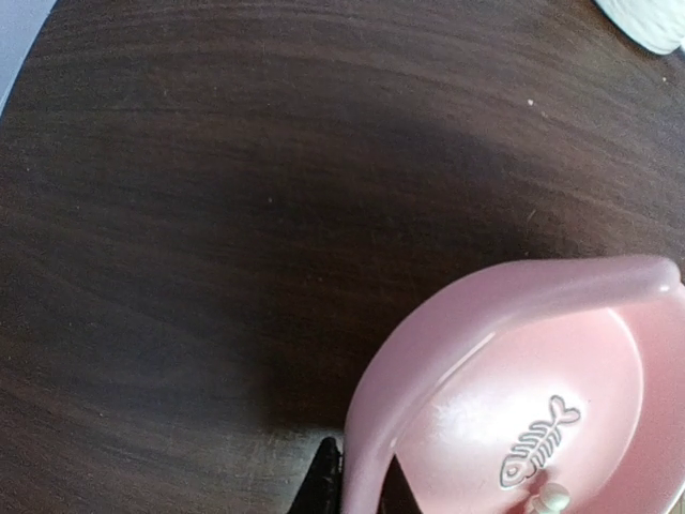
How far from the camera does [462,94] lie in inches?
5.63

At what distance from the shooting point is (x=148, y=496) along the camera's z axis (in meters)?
0.12

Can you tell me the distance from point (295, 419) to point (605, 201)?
0.577 feet

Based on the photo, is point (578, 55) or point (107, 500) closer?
point (107, 500)

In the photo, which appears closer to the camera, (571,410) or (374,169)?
(571,410)

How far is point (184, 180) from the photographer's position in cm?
12.9

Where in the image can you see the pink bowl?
(514, 375)

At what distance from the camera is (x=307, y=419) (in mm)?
129

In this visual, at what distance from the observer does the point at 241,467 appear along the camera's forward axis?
125 mm

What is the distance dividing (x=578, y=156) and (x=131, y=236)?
0.675 feet

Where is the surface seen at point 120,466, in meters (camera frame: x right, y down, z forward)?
(-0.102, 0.087, 0.119)

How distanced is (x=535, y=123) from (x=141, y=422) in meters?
0.22

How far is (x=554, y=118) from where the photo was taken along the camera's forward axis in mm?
148

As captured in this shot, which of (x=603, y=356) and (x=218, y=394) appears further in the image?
(x=218, y=394)

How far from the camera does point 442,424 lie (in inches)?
3.85

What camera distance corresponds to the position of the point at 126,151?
0.13 m

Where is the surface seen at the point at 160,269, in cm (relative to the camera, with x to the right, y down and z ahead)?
(-7.4, 0.1, 12.6)

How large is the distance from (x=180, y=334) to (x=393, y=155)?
0.356 feet
